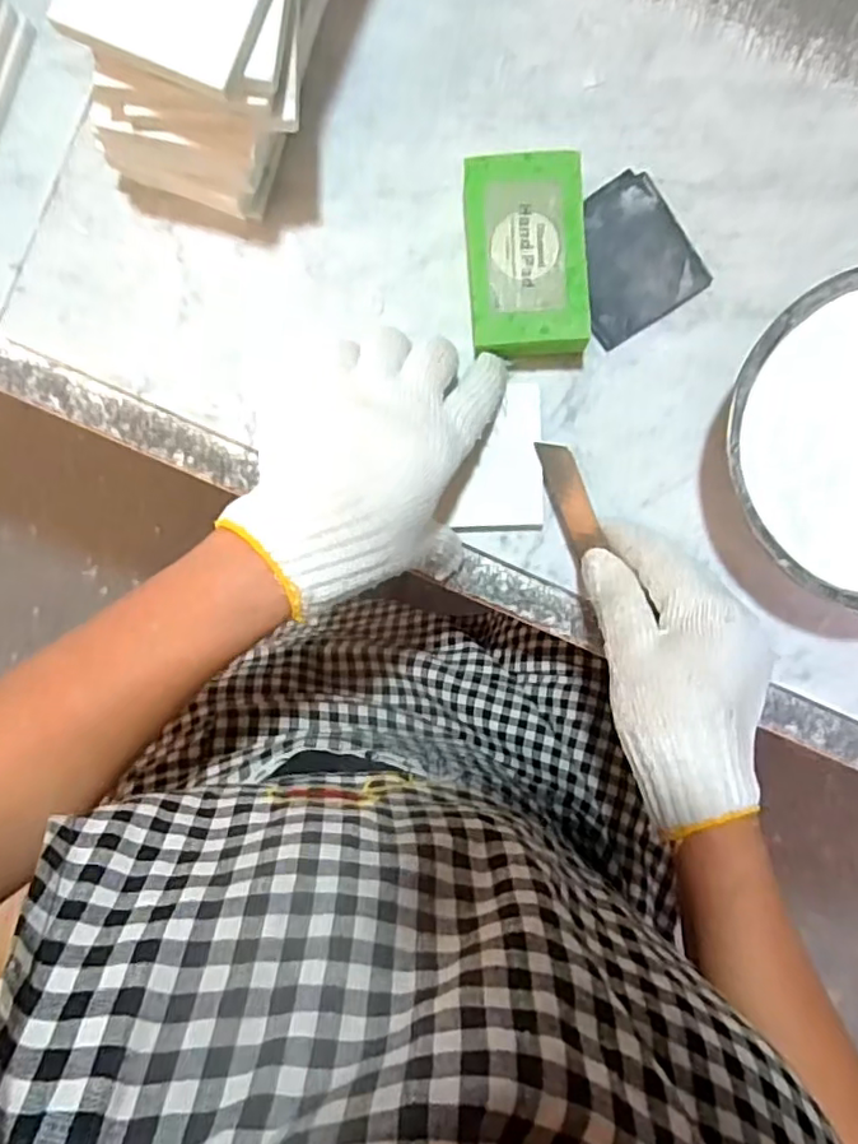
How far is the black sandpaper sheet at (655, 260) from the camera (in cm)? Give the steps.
Edges: (591, 194), (667, 316)
Real span ≈ 7.7 cm
Apparent span = √((667 − 591)² + (316 − 194)²) = 144 px
Focal length ≈ 720 px
Distance from the camera = focal length × real span ÷ apparent span = 720 × 7.7 ÷ 144 = 38.5 cm
